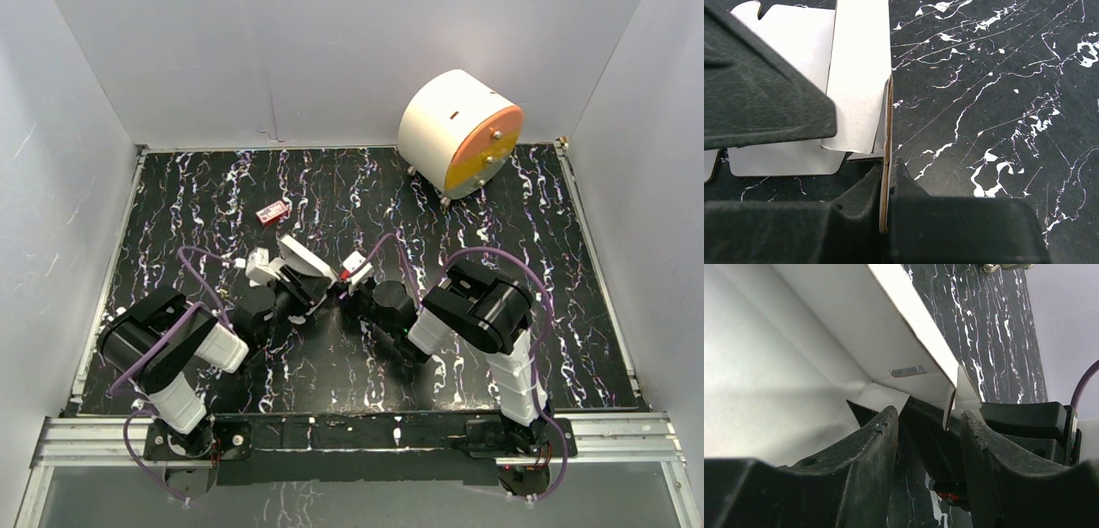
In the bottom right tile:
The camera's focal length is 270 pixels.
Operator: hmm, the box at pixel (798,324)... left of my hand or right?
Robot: left
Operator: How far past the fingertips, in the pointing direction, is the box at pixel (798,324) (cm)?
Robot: 4.7
